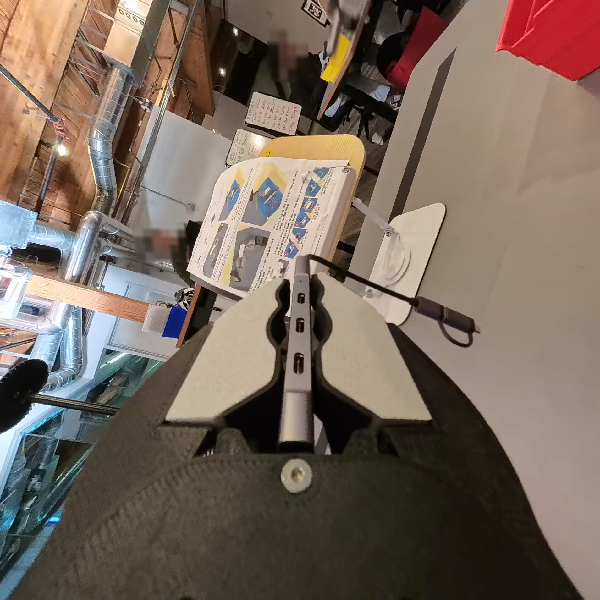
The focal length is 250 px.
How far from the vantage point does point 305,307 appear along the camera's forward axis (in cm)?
10.2

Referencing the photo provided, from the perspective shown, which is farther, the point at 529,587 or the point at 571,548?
the point at 571,548

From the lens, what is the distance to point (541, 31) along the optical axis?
0.24 metres

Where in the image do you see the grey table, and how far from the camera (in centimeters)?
(520, 227), 29.7 centimeters

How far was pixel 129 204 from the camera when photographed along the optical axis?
4013mm

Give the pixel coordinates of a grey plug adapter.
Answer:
(445, 313)

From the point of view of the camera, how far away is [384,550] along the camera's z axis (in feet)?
0.13

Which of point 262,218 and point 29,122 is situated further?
point 29,122

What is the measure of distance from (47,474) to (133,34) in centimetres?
597.2

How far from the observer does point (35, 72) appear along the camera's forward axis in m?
2.25

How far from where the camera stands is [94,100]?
3.41 meters

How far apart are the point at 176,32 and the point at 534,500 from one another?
647.8 cm

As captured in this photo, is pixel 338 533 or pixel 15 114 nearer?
pixel 338 533

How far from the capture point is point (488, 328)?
0.29m

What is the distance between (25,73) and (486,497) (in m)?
3.88

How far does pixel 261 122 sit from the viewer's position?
156.8 centimetres

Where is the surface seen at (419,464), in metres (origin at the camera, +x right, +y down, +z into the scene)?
(0.026, 0.035, 0.054)

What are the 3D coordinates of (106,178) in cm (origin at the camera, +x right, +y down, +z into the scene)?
(-225.4, -142.4, 294.1)

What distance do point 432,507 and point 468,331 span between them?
0.24 m

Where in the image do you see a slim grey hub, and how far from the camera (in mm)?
(299, 344), 83 mm
